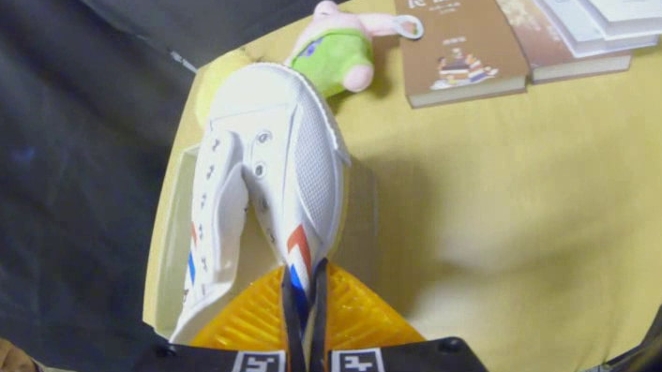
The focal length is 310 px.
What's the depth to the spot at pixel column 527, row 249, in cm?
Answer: approximately 28.7 centimeters
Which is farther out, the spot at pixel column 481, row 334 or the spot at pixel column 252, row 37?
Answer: the spot at pixel column 252, row 37
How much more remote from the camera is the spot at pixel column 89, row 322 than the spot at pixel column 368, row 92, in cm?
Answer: approximately 7.0 centimeters
